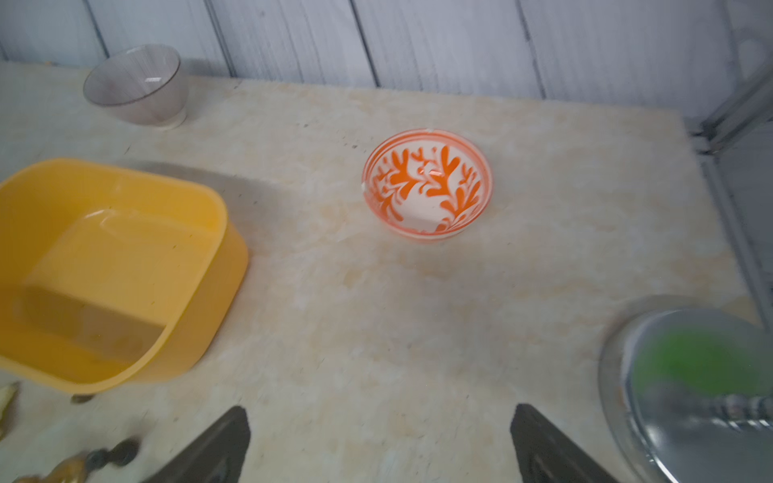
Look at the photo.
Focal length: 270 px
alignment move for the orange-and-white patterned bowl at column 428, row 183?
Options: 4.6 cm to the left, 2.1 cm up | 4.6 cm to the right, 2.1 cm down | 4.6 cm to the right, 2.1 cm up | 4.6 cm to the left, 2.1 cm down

4.6 cm to the right, 2.1 cm up

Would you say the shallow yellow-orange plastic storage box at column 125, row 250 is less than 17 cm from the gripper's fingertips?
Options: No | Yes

No

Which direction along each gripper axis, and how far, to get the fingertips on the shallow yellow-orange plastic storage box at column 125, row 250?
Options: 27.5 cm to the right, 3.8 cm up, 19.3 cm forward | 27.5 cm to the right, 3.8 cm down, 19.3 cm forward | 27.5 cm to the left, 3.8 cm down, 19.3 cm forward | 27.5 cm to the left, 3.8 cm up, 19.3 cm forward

27.5 cm to the left, 3.8 cm down, 19.3 cm forward

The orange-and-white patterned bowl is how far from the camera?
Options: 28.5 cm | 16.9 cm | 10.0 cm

28.5 cm

